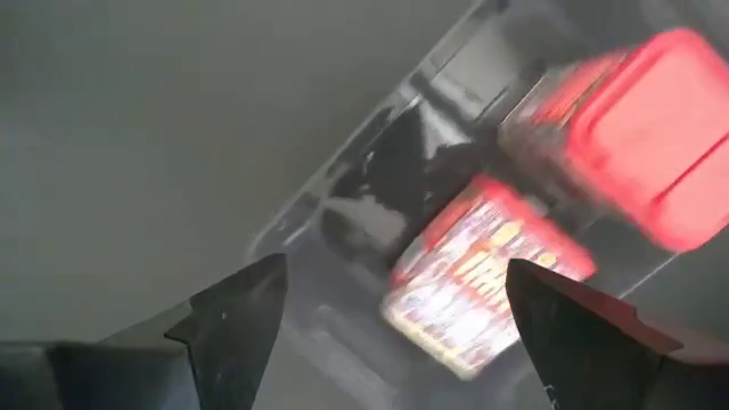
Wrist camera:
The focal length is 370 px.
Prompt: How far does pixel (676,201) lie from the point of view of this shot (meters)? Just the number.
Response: 0.12

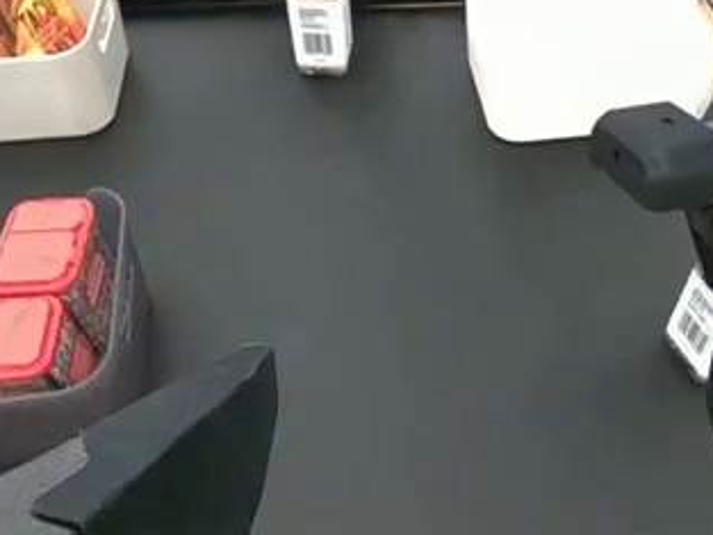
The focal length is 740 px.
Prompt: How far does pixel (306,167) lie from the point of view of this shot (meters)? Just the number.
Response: 0.57

